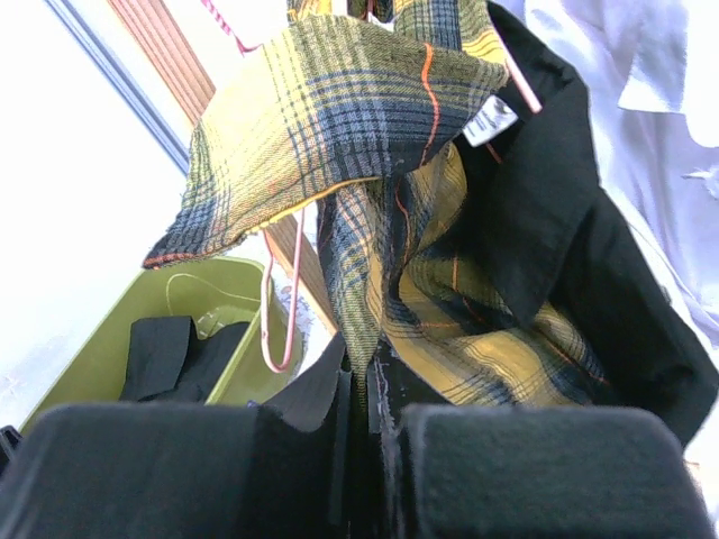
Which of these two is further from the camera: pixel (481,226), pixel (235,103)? pixel (481,226)
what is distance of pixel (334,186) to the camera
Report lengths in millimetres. 109 millimetres
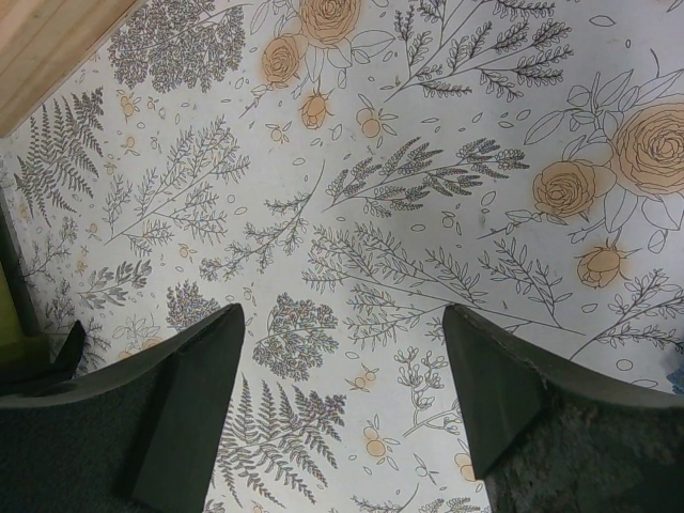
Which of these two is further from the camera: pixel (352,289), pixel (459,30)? pixel (352,289)
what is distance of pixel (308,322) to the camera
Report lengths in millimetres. 270 millimetres
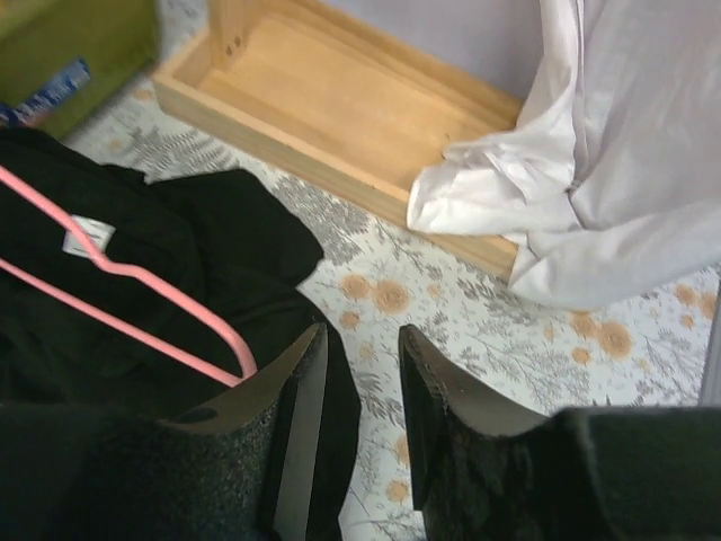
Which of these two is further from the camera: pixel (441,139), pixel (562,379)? pixel (441,139)
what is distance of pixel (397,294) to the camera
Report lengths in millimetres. 496 millimetres
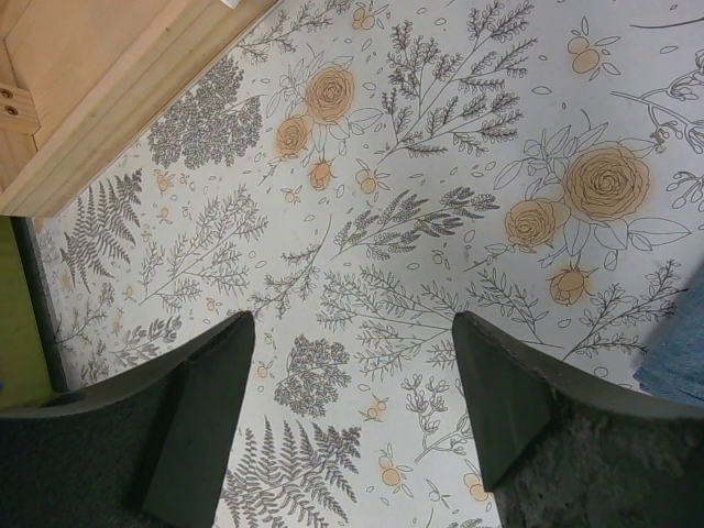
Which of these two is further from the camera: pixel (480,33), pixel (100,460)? pixel (480,33)
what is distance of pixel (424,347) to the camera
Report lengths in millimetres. 270 millimetres
